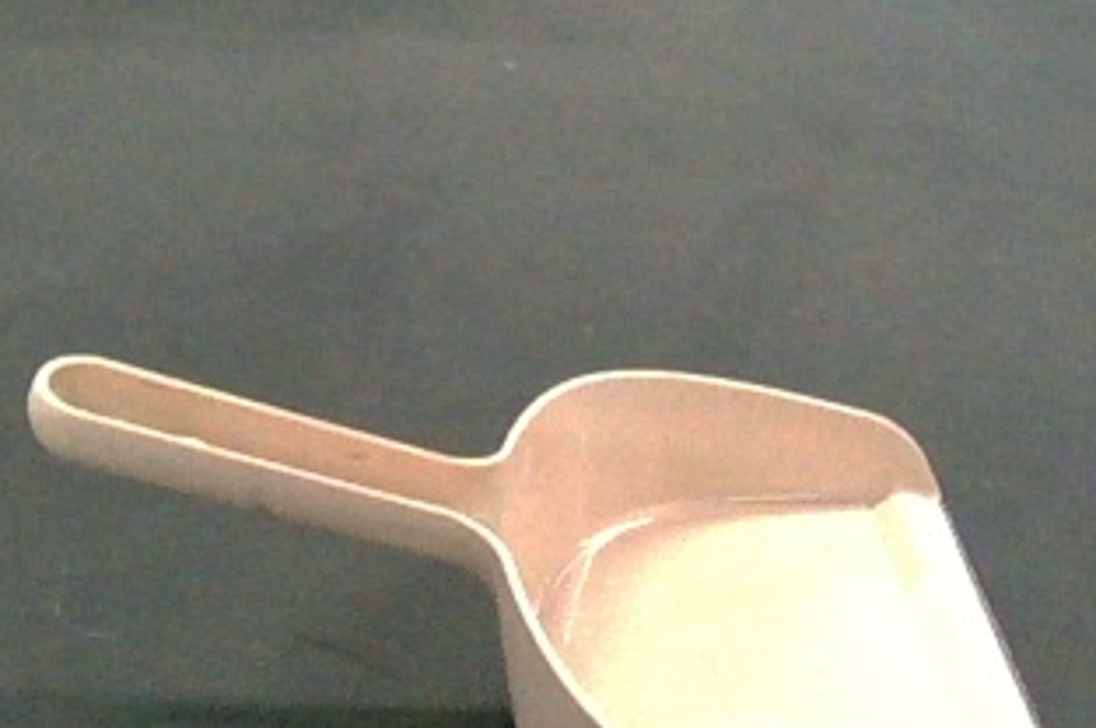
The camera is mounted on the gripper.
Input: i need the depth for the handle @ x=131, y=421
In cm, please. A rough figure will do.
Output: Looks like 38 cm.
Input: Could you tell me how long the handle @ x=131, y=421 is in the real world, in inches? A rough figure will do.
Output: 5 in end to end.
